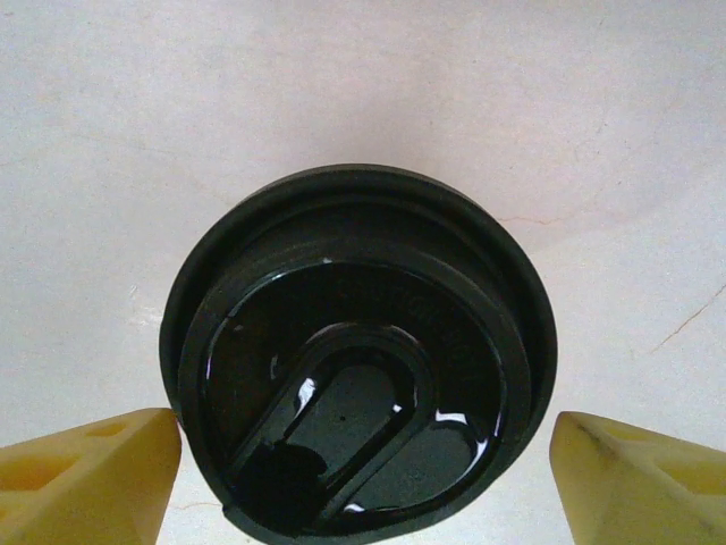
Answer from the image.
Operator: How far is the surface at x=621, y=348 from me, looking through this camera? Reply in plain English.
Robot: From the viewpoint of this photo, the surface at x=621, y=348 is 21.4 centimetres away.
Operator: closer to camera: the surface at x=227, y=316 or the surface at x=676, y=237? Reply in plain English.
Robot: Of the surface at x=676, y=237 and the surface at x=227, y=316, the one nearer the lens is the surface at x=227, y=316.
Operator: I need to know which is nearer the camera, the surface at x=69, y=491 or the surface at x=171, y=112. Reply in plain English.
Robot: Of the surface at x=69, y=491 and the surface at x=171, y=112, the shallower in depth is the surface at x=69, y=491.
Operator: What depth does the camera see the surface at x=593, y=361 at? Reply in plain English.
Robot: From the lens, the surface at x=593, y=361 is about 21.7 centimetres away.
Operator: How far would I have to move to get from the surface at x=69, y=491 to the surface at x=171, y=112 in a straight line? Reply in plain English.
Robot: The estimated distance from the surface at x=171, y=112 to the surface at x=69, y=491 is 16.5 centimetres.
